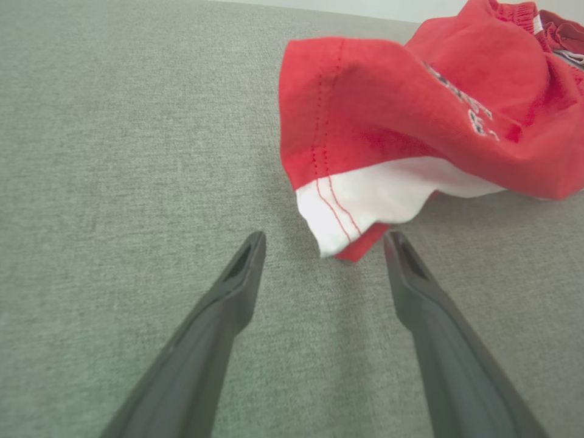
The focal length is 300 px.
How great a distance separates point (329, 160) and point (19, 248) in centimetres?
12.6

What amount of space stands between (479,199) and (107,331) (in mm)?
189

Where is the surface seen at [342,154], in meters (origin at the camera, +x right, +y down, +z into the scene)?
(0.020, -0.025, 0.115)

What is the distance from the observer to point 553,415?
0.345 ft

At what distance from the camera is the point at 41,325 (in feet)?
0.351

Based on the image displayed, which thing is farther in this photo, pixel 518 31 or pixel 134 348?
pixel 518 31

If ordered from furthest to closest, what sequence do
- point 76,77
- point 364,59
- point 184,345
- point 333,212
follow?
point 76,77 → point 333,212 → point 364,59 → point 184,345

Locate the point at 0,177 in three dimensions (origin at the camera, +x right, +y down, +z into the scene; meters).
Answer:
(-0.129, -0.018, 0.138)

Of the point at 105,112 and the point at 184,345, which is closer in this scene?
the point at 184,345

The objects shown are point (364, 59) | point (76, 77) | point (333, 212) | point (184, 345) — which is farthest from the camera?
point (76, 77)

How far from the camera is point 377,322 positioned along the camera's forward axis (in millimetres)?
118

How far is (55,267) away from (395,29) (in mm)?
370

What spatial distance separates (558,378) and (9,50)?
36.7 cm

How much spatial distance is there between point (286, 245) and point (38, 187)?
0.112m

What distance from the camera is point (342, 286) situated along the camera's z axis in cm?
12.5

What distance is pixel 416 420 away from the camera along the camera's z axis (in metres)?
0.100

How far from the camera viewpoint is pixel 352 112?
10.4 centimetres

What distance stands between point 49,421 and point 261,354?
0.224 feet

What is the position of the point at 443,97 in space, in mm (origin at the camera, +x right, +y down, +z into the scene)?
(53, -43, 99)

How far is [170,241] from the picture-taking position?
12.8 centimetres

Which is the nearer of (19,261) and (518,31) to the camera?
(19,261)

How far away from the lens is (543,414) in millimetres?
105

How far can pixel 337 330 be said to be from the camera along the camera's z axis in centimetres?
11.5
